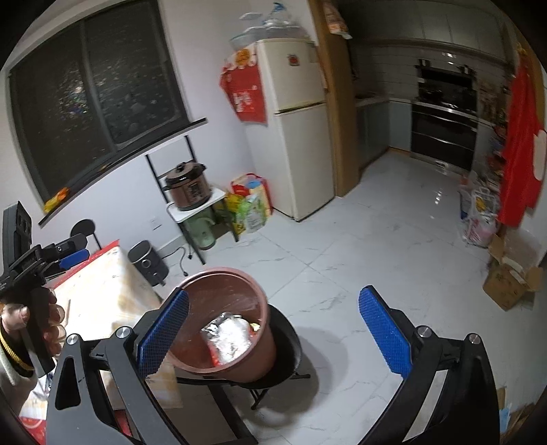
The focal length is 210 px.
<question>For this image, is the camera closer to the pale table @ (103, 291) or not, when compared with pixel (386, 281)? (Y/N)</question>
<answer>Y</answer>
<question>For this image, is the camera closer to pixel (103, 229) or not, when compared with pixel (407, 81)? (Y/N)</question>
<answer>Y</answer>
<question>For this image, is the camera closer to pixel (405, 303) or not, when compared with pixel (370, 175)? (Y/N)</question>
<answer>Y</answer>
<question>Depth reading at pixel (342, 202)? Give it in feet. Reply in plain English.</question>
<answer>That's 5.9 feet.</answer>
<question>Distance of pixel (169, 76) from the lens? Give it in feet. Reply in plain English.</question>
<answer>About 4.0 feet.</answer>
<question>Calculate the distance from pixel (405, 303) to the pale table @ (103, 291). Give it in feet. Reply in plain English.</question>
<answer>I'd say 4.5 feet.</answer>
